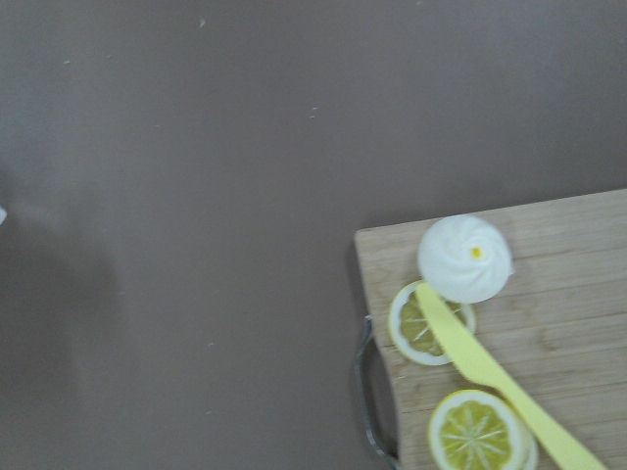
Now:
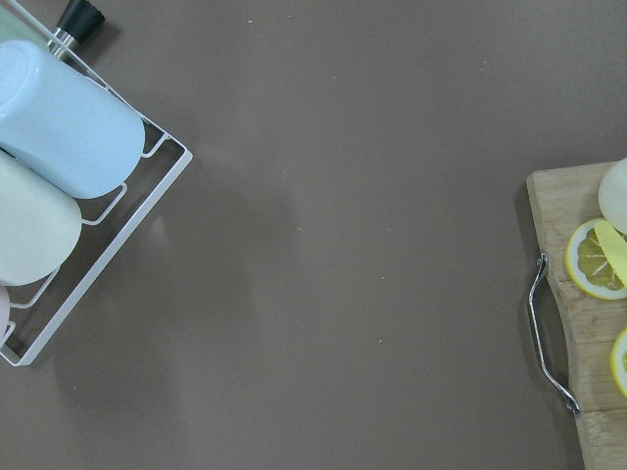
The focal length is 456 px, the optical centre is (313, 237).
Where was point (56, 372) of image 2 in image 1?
out of view
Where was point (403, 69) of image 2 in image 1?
[231, 114]
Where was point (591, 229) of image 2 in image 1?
[412, 292]
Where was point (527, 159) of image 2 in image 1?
[358, 211]
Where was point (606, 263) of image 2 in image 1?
[428, 328]
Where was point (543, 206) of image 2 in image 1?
[368, 266]
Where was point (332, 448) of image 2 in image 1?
out of view
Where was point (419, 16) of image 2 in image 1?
[249, 54]
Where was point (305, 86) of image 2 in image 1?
[127, 136]
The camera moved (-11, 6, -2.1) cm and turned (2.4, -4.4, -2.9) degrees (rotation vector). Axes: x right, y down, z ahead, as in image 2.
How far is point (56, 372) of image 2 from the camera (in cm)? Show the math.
In image 1: out of view, so can't triangulate
Depth by eye ≈ 37.4 cm
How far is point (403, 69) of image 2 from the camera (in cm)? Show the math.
In image 1: (231, 114)
Lens distortion: small
Without the rotation = (231, 114) rotated by (-2.4, 4.4, 2.9) degrees = (273, 132)
Disparity in x = 273 - 403 = -130 px
Pixels from centre = 273 - 313 = -40 px
Depth = (focal length * move right - pixels from centre * move ahead) / disparity = (456 * (-11) - (-40) * (-2.1)) / (-130) = (-5016 - 84) / (-130) = -5100 / (-130) = 39.2 cm
